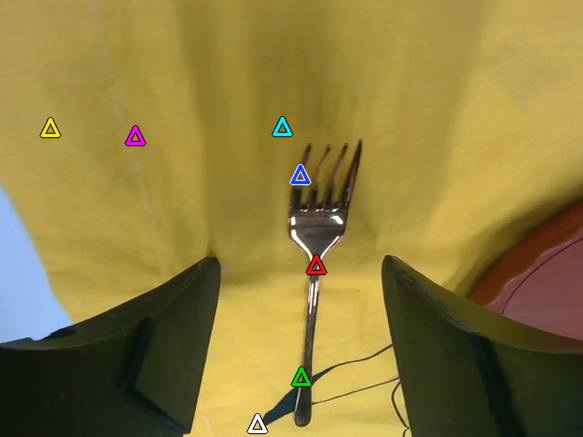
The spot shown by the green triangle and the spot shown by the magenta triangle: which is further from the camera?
spot shown by the green triangle
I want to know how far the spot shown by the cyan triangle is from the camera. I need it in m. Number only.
0.118
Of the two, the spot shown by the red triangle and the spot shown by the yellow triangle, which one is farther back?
spot shown by the red triangle
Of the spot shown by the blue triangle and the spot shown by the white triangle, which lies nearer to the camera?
spot shown by the blue triangle
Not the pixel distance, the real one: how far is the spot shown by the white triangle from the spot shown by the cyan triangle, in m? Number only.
0.200
